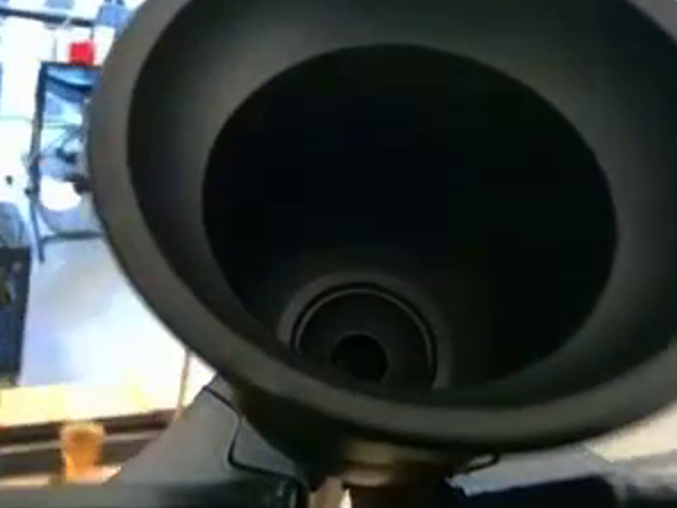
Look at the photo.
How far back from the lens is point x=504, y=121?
8.9 cm.

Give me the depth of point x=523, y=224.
9.3 cm.

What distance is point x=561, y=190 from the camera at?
8.8 cm.

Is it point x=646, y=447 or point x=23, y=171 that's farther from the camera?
Point x=23, y=171.

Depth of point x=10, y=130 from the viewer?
387.7 cm.

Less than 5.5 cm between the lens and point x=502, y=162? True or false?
False.

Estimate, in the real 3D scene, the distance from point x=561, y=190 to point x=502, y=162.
0.8 cm.

